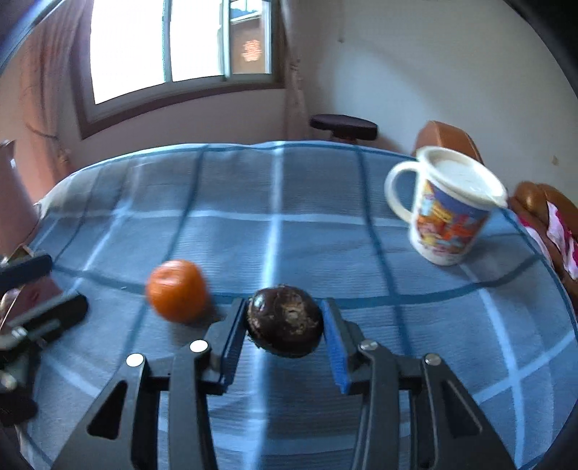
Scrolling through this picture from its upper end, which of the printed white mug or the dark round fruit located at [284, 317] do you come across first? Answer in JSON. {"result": "the printed white mug"}
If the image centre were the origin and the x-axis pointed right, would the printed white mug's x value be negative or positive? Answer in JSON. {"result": "positive"}
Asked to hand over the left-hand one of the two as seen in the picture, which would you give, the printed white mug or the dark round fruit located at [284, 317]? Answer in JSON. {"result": "the dark round fruit"}
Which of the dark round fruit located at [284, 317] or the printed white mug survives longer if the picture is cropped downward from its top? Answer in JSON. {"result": "the dark round fruit"}
